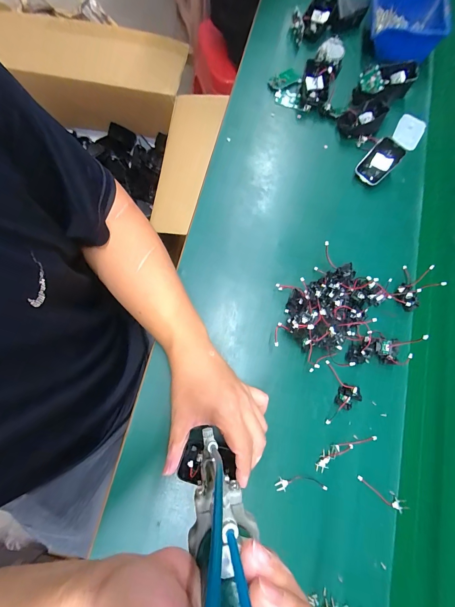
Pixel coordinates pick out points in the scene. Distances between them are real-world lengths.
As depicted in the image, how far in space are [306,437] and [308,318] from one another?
0.152 metres

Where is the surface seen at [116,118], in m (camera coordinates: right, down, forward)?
(-0.280, -0.463, 0.716)

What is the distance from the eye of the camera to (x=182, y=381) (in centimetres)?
32.4

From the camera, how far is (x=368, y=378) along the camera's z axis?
386 mm

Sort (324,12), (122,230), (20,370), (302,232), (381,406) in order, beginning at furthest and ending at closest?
(324,12)
(302,232)
(381,406)
(122,230)
(20,370)

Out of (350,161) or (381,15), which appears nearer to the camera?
(350,161)

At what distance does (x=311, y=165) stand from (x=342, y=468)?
17.51 inches

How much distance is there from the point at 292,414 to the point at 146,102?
729 millimetres

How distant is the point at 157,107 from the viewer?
66.6cm

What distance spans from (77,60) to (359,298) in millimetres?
861

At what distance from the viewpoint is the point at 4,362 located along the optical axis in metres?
0.223

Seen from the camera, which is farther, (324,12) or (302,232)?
(324,12)

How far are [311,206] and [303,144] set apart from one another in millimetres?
109

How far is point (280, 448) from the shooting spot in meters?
0.364

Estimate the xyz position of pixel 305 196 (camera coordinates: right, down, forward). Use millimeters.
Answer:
(125, -172, 458)

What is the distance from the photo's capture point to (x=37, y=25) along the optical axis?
2.249ft

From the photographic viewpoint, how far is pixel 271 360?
38.8 centimetres

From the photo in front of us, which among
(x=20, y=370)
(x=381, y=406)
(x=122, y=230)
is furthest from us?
(x=381, y=406)

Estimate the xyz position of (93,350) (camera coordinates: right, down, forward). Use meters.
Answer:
(-0.163, 0.057, 0.346)

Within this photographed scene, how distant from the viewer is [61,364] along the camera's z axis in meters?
0.290

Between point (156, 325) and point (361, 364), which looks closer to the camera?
point (156, 325)

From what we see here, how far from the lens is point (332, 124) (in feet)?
1.584

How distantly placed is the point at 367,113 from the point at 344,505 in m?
0.578
